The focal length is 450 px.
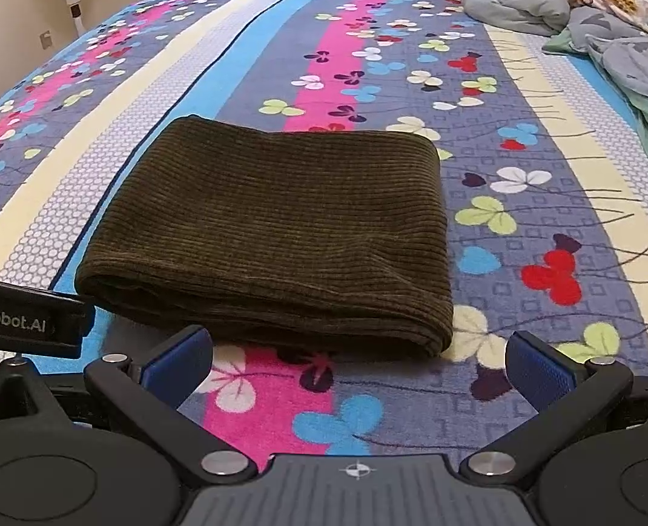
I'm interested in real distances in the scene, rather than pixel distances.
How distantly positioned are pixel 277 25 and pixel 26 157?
70.3cm

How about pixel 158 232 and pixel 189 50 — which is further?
pixel 189 50

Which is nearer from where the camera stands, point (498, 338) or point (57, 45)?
point (498, 338)

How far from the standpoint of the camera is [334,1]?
1.210 metres

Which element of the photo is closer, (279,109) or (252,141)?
(252,141)

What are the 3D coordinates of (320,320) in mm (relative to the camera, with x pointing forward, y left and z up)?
(344, 3, -44)

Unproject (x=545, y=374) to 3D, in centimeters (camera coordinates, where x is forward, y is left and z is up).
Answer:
(9.8, -5.2, -2.8)

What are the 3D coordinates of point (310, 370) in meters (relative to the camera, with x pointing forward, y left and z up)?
(0.367, 0.012, -0.088)

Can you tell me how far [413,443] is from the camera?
0.318 metres

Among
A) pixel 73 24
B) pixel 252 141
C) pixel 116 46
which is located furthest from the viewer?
pixel 73 24

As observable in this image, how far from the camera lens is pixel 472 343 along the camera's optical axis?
0.368 metres

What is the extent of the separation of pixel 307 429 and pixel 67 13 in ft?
8.276

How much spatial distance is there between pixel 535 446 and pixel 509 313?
354 mm

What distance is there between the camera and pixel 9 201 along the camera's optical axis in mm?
569

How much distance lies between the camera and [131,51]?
40.46 inches

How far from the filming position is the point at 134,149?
2.100ft

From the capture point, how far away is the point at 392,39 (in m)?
0.923

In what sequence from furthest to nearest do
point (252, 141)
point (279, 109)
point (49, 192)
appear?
point (279, 109), point (49, 192), point (252, 141)

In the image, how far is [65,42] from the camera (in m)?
1.985

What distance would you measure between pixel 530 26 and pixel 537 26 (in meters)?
0.018

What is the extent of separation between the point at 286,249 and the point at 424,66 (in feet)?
1.949

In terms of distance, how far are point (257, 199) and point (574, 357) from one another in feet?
1.086

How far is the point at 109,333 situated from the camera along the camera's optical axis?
39.8 cm
